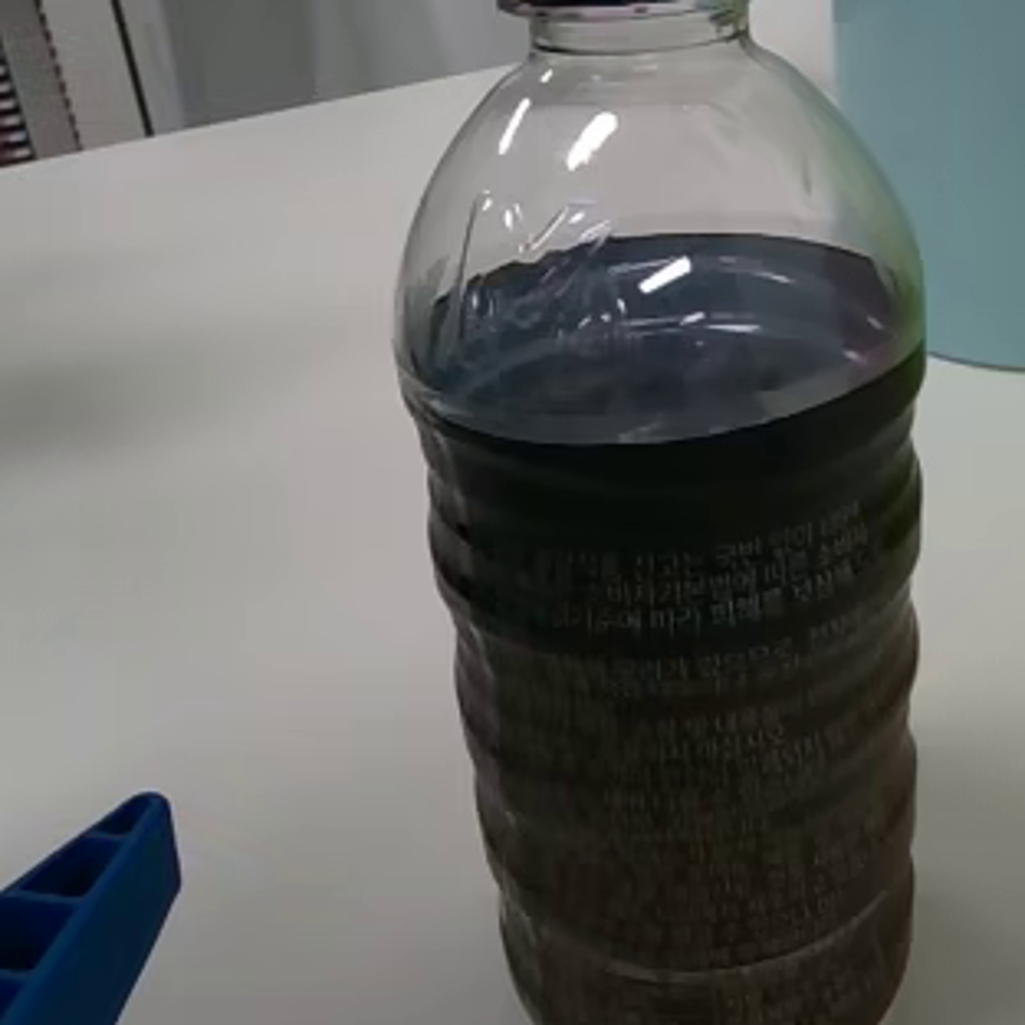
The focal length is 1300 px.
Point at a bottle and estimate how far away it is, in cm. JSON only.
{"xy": [675, 478], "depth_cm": 14.3}
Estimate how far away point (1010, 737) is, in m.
0.27
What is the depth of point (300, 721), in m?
0.29
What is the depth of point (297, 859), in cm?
25.3
